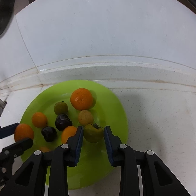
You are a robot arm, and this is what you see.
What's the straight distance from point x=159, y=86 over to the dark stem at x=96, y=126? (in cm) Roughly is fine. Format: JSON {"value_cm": 19}
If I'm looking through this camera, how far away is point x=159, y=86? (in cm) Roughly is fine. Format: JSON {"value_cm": 20}
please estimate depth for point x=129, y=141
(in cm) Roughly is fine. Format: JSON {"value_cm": 13}
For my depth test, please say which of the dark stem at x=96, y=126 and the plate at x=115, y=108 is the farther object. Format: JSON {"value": "plate"}
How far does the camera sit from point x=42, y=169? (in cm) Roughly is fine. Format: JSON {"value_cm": 5}
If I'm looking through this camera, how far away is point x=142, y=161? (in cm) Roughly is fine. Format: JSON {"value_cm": 6}
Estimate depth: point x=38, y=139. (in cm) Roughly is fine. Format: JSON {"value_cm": 14}
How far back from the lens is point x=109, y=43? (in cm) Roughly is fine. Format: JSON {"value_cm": 17}
